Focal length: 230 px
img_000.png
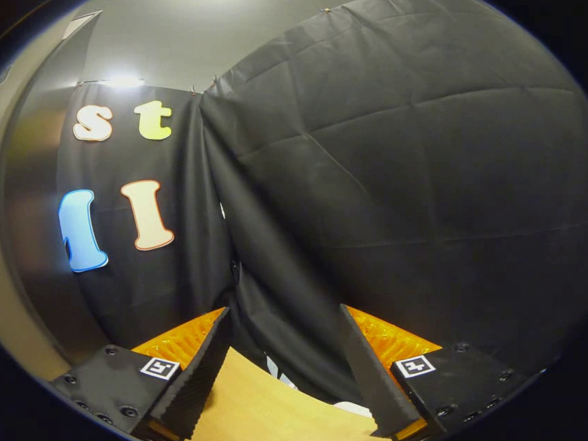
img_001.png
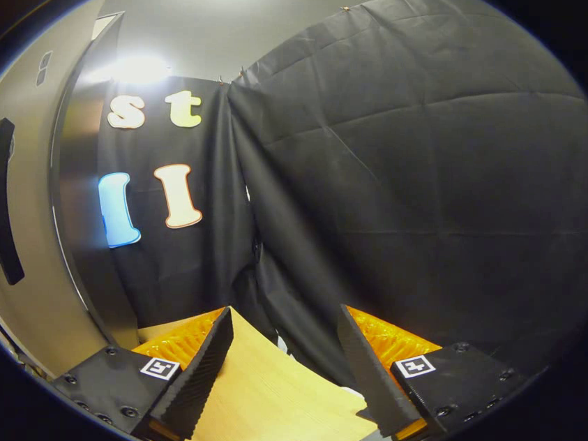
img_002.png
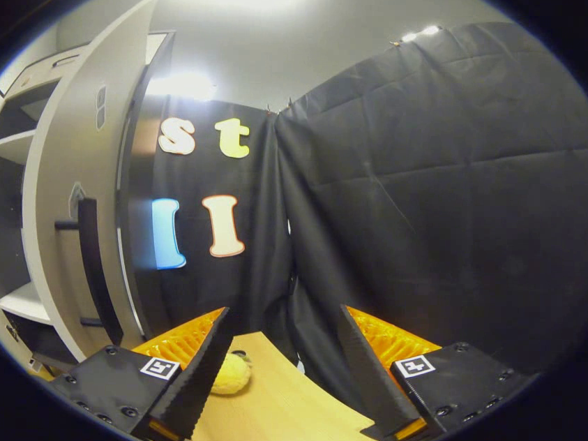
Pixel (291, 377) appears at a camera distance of 550mm.
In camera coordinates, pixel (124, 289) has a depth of 273mm.
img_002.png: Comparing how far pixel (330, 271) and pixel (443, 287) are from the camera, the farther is pixel (330, 271).
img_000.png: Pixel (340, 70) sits 512mm from the camera.
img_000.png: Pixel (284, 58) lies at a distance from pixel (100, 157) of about 828mm.
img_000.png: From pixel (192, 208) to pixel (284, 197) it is 463mm.
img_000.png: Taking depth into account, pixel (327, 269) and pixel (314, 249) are 82mm apart.
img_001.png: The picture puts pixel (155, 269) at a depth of 728mm.
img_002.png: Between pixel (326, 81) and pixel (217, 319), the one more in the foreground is pixel (217, 319).
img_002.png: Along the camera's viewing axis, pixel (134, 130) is 279mm out.
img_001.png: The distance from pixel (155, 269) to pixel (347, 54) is 1138mm.
